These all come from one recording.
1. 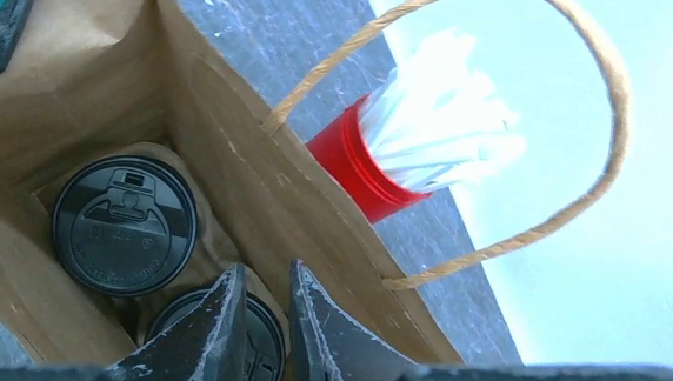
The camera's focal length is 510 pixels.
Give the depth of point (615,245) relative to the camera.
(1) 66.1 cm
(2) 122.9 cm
(1)
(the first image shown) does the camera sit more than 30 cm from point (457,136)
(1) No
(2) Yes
(2)
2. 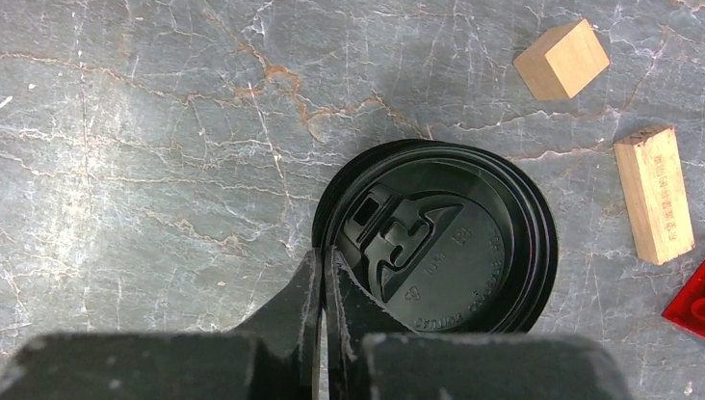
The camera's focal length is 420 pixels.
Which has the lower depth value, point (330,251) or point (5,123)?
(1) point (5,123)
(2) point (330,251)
(2)
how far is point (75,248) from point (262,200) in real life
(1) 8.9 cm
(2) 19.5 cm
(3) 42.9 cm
(1)
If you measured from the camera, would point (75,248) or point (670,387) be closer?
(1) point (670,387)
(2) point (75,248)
(2)
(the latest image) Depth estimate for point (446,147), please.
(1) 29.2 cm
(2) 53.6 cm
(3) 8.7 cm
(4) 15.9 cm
(4)
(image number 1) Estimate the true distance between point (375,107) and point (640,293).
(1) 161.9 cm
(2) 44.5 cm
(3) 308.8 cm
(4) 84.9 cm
(2)
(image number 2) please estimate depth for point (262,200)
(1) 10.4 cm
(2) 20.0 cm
(2)
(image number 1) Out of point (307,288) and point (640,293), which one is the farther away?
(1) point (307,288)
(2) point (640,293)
(2)
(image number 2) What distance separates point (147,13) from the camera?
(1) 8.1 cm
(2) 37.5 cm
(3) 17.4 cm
(3)
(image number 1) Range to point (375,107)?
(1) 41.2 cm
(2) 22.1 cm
(1)
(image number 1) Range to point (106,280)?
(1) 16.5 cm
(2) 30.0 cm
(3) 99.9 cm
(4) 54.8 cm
(2)
